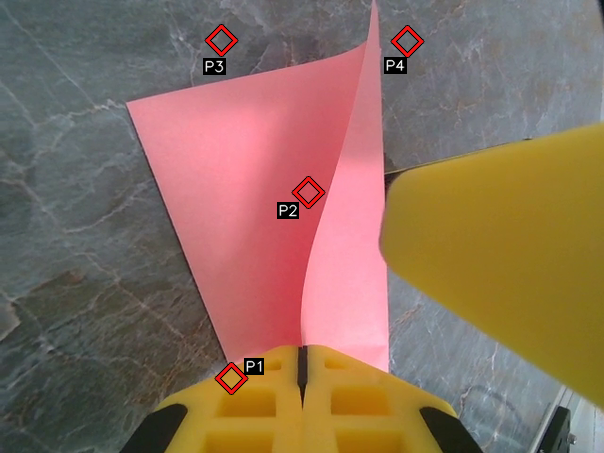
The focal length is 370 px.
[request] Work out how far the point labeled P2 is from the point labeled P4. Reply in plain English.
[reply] 82 mm
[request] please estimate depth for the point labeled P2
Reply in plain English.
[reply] The point labeled P2 sits about 110 mm away.
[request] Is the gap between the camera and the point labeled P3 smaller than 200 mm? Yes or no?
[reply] yes
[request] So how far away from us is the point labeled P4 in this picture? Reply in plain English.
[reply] 145 mm.
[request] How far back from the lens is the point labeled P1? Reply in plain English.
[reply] It's about 73 mm away.
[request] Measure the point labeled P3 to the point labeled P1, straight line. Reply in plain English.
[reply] Looks like 78 mm.
